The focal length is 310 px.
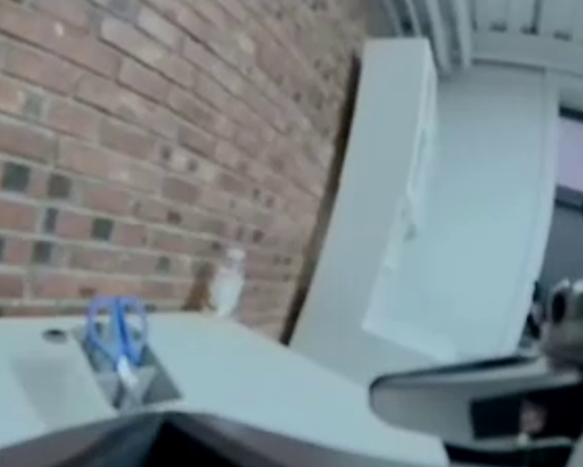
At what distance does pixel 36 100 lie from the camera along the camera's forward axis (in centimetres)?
34.1

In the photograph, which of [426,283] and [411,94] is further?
[426,283]

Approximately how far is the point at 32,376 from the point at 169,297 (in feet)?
1.434

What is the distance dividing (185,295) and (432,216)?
1801 mm

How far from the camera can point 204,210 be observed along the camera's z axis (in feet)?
2.397

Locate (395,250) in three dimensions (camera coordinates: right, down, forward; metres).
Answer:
(0.417, 0.063, 1.338)

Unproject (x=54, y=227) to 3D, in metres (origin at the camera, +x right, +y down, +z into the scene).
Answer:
(-0.373, -0.017, 0.405)

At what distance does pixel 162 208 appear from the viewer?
0.614 meters

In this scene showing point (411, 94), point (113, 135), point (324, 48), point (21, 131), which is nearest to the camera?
point (21, 131)

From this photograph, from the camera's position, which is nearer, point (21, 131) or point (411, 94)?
point (21, 131)

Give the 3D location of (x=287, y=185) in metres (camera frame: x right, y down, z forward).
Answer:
(-0.011, -0.156, 1.067)

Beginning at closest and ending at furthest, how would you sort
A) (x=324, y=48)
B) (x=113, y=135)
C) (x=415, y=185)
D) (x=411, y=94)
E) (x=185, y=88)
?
(x=113, y=135), (x=185, y=88), (x=324, y=48), (x=411, y=94), (x=415, y=185)

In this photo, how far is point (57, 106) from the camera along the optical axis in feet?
1.224

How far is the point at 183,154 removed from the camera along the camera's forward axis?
0.636m

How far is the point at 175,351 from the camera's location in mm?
485

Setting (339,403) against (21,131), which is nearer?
(21,131)

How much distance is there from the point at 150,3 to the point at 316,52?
0.710m

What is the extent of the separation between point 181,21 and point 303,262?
3.247 feet

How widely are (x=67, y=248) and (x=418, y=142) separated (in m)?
1.225

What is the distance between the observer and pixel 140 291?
0.601 m

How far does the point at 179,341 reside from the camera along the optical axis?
21.20 inches

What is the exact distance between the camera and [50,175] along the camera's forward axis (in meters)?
0.385

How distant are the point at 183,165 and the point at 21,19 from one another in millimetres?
414
